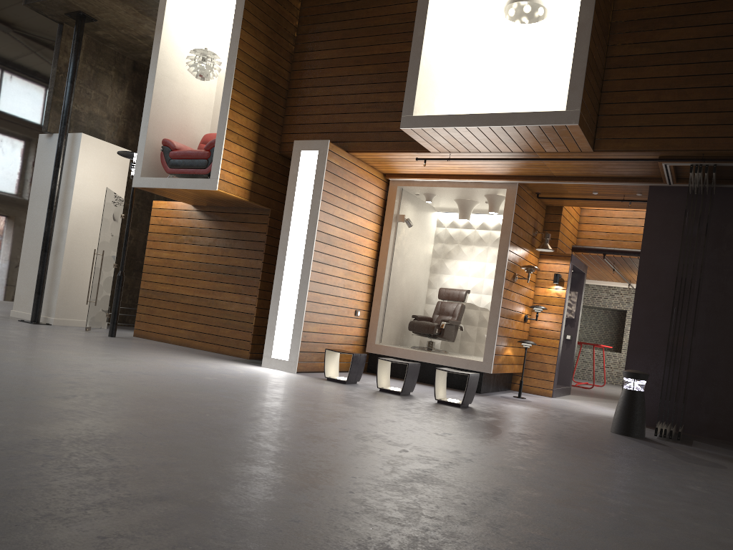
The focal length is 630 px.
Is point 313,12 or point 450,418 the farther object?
point 313,12

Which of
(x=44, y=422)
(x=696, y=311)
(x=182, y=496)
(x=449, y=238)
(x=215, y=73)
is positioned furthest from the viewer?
(x=449, y=238)

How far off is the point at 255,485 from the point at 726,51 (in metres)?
6.61

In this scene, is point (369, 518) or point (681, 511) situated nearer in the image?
point (369, 518)

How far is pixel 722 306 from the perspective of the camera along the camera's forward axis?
766 centimetres

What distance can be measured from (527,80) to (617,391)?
27.5 feet

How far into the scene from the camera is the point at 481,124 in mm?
6839

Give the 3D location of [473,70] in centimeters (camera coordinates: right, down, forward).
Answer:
(146, -323, 868)

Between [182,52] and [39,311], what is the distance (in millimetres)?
4709

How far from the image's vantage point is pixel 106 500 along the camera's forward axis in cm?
248

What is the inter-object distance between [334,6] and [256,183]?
109 inches

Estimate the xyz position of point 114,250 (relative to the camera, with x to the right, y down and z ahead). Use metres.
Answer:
(-4.38, -0.98, 11.02)

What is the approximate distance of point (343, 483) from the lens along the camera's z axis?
10.6 ft

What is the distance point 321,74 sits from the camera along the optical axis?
9057 millimetres

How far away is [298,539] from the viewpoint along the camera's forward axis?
2.35 m

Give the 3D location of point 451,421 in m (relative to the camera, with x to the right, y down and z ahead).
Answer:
(0.79, 1.07, 5.93)

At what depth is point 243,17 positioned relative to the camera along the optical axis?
328 inches

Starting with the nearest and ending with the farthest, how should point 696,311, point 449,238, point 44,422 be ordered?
point 44,422
point 696,311
point 449,238

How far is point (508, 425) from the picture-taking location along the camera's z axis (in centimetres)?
624

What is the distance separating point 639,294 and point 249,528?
7.02 meters

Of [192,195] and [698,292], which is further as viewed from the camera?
[192,195]

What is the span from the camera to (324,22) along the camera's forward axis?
359 inches

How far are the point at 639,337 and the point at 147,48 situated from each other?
31.3 feet
